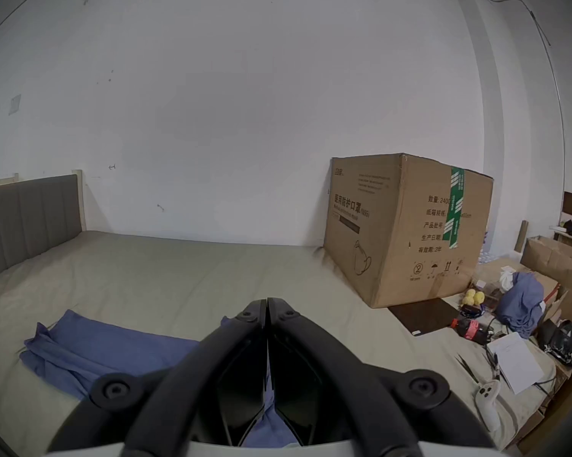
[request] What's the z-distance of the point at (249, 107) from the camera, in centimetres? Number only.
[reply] 96.9
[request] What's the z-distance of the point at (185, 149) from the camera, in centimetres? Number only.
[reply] 98.0
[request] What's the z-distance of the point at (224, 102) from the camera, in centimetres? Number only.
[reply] 94.1
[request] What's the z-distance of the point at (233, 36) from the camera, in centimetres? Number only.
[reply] 83.1
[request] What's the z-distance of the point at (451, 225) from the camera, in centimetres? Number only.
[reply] 61.4
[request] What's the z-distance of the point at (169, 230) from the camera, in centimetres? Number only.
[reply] 108.6
